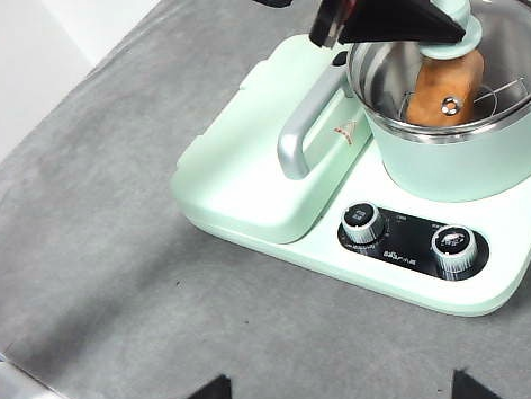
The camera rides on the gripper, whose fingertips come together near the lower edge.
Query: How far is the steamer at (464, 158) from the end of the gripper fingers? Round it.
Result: 30 centimetres
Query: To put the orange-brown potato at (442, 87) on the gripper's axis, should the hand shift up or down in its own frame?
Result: up
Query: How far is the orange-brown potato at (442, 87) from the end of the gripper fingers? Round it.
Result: 33 centimetres
